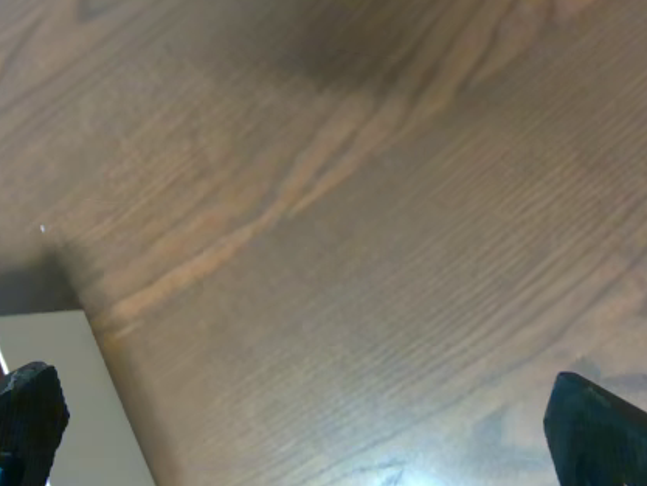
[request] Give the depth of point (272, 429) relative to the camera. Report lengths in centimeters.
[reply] 35.6
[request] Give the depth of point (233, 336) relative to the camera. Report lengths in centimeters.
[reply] 36.7
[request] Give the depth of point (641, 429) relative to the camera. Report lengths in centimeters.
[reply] 7.2
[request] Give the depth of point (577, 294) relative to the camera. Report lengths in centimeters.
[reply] 32.2
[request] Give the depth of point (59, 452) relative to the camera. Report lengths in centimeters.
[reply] 30.5
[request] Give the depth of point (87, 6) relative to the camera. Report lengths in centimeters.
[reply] 41.8
